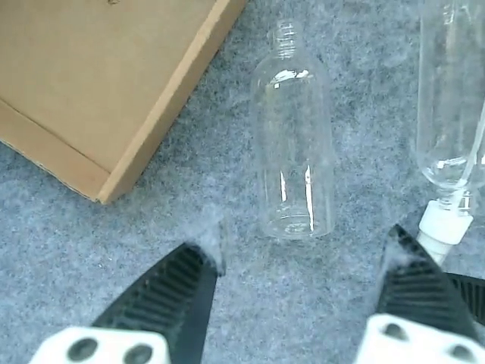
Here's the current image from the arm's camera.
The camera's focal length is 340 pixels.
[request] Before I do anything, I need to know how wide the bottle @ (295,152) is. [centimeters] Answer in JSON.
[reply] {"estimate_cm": 4.6}
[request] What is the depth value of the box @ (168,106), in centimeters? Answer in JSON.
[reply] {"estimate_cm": 17.5}
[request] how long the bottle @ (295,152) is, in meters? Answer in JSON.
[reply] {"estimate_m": 0.131}
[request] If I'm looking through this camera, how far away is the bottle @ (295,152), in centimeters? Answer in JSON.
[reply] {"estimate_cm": 20.7}
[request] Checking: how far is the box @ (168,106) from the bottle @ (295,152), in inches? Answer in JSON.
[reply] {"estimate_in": 3.1}
